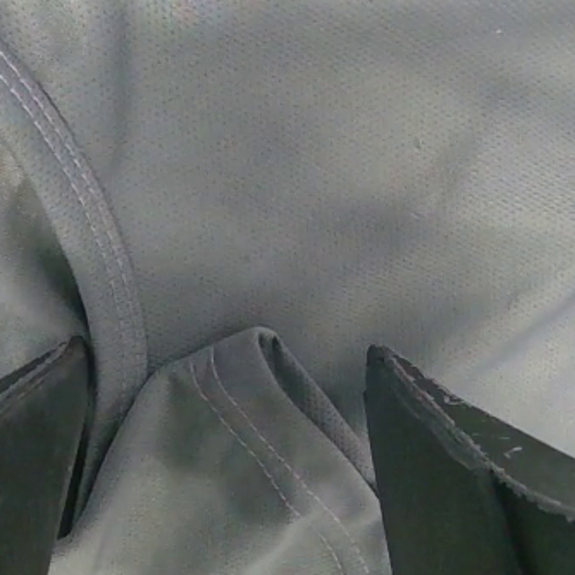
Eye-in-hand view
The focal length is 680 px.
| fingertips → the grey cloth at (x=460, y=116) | 7.6 centimetres. |
